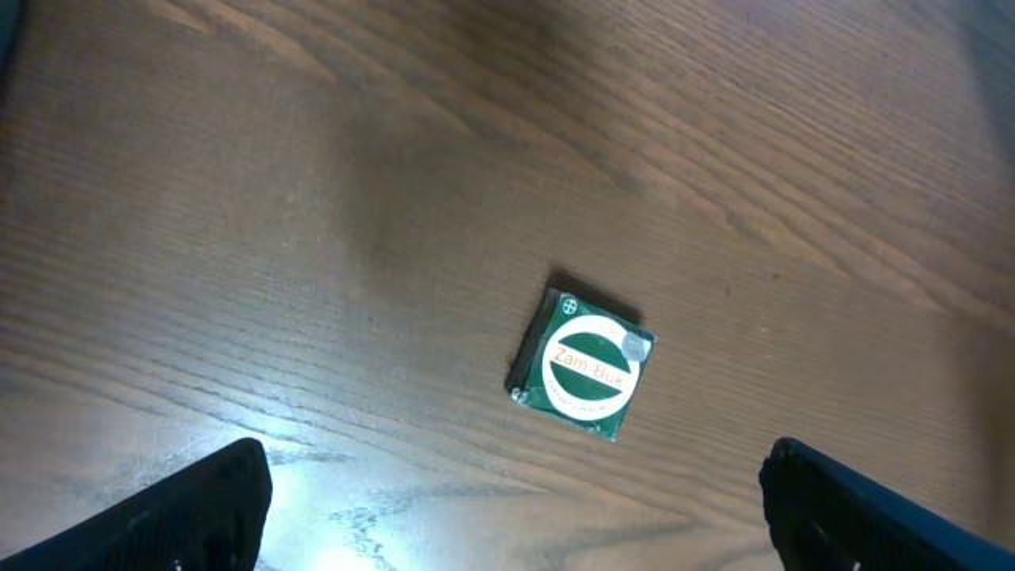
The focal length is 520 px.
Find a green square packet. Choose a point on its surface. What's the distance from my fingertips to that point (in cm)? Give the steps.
Where the fingertips would meet: pixel (506, 468), depth ≈ 9.5 cm
Green square packet: pixel (587, 349), depth ≈ 27.0 cm
Ahead = object depth - fingertip depth = 27.0 - 9.5 = 17.5 cm
Right of the fingertips ≈ 4.1 cm
Down from the fingertips ≈ -0.1 cm
Distance = √(ahead² + right² + down²) = √(17.5² + 4.1² + (-0.1)²) = 18.0 cm
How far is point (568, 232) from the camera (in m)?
0.29
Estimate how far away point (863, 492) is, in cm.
7.0
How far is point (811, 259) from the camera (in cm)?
34.5
